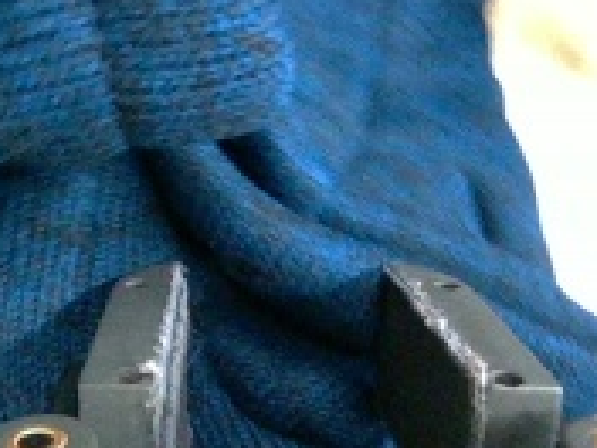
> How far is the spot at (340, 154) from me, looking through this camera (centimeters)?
17.4 cm
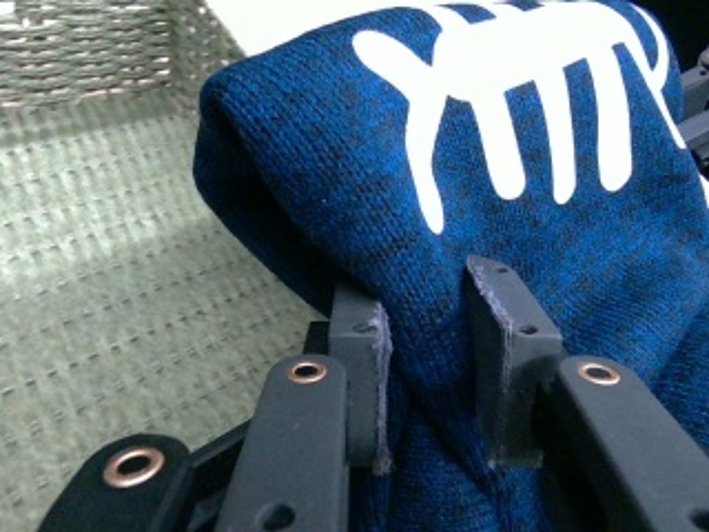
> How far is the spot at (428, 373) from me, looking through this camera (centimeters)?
9.3 cm
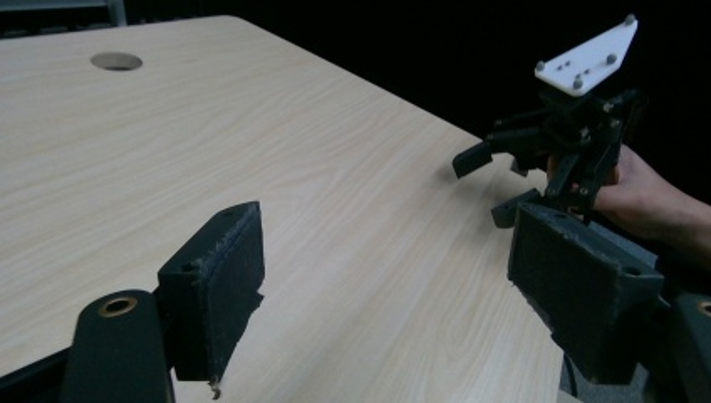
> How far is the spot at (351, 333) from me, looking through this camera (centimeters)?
23.1 cm
